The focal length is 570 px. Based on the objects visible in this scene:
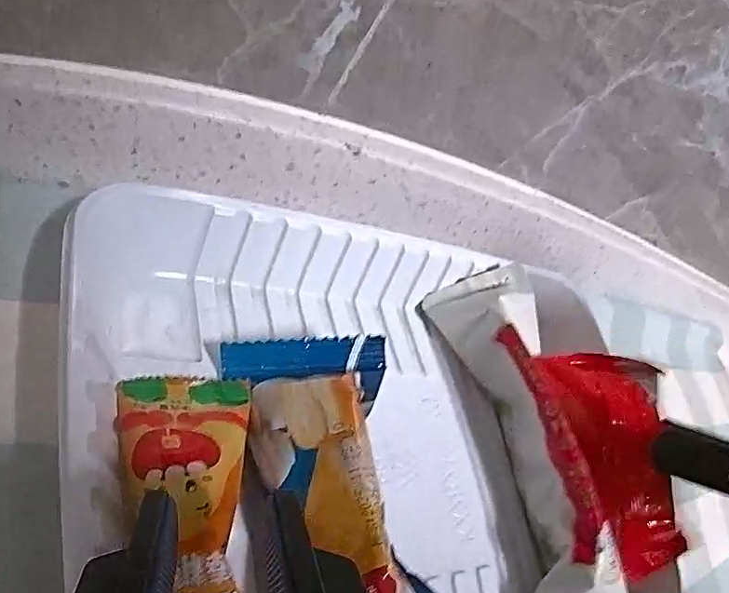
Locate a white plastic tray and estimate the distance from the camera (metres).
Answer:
[144,289], 0.224 metres

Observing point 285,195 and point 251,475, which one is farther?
point 285,195

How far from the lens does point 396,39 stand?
23.3cm

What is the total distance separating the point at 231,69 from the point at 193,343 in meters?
0.115

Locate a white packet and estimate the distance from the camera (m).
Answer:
(498, 363), 0.286 m

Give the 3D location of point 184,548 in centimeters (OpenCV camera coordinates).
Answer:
(-4.9, 7.1, 14.6)

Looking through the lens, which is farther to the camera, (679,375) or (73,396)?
(679,375)

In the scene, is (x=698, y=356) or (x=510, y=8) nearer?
(x=510, y=8)

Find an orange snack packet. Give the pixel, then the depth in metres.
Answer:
(186, 456), 0.167 metres

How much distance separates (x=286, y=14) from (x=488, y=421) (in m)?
0.215

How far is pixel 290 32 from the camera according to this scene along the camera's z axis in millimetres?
216

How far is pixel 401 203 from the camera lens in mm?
297

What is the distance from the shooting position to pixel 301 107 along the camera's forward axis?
250 mm

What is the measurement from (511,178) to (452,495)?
0.182m

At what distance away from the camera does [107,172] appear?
0.226m

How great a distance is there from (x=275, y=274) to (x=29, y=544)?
0.156m

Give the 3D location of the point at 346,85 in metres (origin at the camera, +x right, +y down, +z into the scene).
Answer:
(-0.004, -0.094, 0.247)

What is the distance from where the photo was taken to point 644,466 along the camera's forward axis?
0.258 m

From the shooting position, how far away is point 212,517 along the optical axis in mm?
158

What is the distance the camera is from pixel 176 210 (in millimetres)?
222

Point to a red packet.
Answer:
[600,428]
